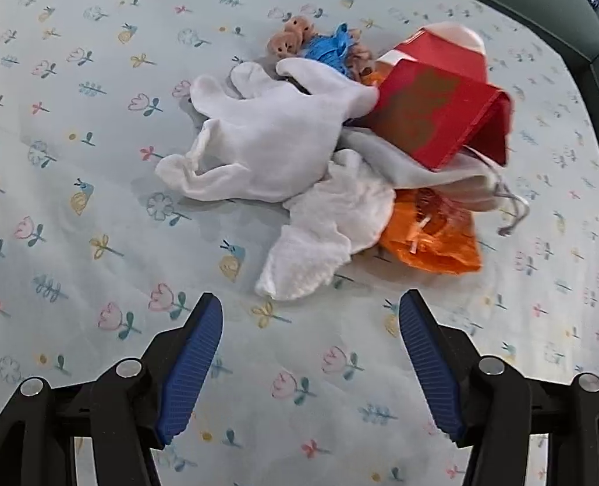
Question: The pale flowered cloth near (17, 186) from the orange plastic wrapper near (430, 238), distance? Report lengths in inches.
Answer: 10.2 in.

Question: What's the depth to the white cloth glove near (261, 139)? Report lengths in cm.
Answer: 18.4 cm.

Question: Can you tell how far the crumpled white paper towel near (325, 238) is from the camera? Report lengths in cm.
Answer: 17.7 cm.

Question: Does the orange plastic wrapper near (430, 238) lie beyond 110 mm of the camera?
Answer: Yes.

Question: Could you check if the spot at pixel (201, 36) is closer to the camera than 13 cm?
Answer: No.

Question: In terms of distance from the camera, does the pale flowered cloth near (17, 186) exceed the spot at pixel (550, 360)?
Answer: No.

